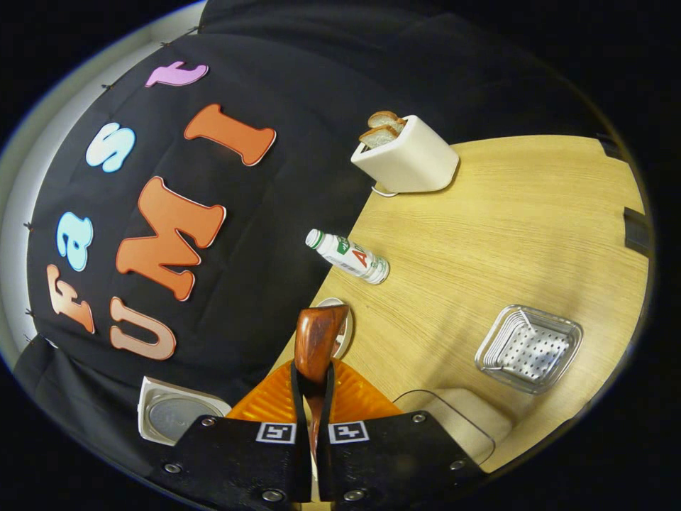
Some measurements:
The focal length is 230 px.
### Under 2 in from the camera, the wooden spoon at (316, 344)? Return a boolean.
false

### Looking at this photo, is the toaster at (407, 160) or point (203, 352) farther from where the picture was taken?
point (203, 352)

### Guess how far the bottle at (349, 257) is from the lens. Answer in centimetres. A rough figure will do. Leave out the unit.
43

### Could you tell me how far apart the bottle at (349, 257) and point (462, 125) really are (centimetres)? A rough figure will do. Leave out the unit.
75

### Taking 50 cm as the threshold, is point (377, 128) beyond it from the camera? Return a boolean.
false

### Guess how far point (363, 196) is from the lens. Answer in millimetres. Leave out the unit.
733

